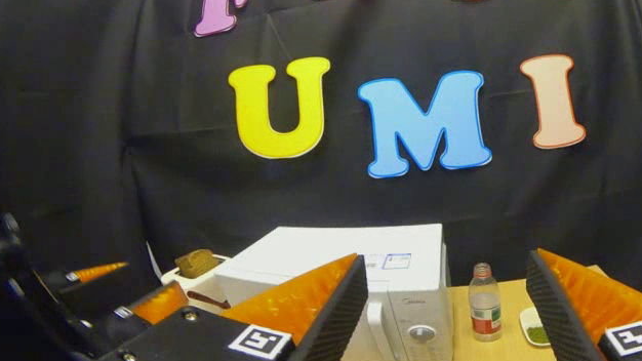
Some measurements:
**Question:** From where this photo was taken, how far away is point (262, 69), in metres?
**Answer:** 0.971 metres

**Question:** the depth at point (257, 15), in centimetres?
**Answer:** 96.1 centimetres

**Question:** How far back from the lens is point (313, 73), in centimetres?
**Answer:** 92.4 centimetres

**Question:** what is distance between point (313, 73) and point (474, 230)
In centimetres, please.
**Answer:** 69.5 centimetres

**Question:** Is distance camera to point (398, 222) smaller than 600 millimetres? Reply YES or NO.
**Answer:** NO

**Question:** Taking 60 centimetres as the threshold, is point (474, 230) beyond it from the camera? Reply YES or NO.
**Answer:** YES

